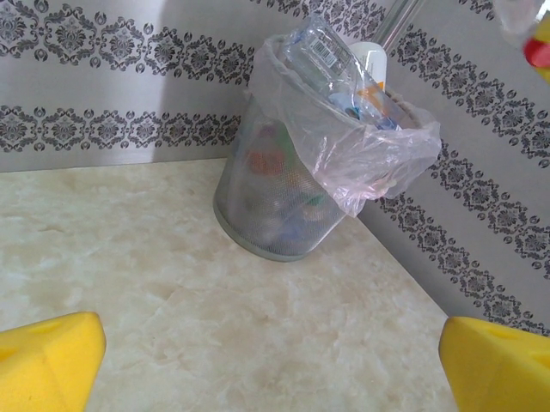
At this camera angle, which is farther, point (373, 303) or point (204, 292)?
point (373, 303)

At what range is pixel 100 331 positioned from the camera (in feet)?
0.310

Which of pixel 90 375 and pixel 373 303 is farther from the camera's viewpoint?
pixel 373 303

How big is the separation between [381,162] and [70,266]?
1.300 feet

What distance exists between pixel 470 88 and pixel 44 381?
2.442 ft

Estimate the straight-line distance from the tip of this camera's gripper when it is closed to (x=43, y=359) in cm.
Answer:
5.4

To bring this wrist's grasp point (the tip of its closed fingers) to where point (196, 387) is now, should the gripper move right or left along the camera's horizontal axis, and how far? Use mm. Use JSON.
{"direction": "left", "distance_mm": 83}

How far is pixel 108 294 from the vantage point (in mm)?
409

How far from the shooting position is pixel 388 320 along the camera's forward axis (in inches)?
23.18

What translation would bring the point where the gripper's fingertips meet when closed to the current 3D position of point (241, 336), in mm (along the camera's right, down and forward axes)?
(-37, 134, 353)

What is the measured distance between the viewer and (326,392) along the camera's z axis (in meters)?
0.441

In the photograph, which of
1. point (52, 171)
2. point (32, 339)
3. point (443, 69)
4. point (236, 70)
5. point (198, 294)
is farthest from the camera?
point (443, 69)

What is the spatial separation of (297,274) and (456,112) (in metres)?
0.438

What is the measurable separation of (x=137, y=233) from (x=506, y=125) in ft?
2.123

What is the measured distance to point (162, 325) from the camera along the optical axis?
0.411 metres

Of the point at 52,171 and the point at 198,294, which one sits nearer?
the point at 198,294

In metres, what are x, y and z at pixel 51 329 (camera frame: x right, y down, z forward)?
(-0.052, 0.029, 0.079)

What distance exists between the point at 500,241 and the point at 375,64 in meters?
0.428

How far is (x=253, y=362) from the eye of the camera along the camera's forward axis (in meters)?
0.428

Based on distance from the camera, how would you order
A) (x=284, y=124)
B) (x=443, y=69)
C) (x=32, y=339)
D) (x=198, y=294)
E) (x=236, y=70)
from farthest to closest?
1. (x=443, y=69)
2. (x=236, y=70)
3. (x=198, y=294)
4. (x=284, y=124)
5. (x=32, y=339)

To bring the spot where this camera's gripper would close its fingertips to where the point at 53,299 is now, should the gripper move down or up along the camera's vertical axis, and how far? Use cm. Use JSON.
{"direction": "down", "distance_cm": 6.8}

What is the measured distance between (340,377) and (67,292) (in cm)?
37.0

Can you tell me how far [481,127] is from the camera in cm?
62.2

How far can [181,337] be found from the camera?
0.411 m

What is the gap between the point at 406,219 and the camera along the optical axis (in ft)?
2.474

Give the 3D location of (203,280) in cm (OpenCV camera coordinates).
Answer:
(-9.4, 10.2, 48.3)

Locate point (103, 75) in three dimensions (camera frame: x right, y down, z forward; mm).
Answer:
(-222, -180, 449)
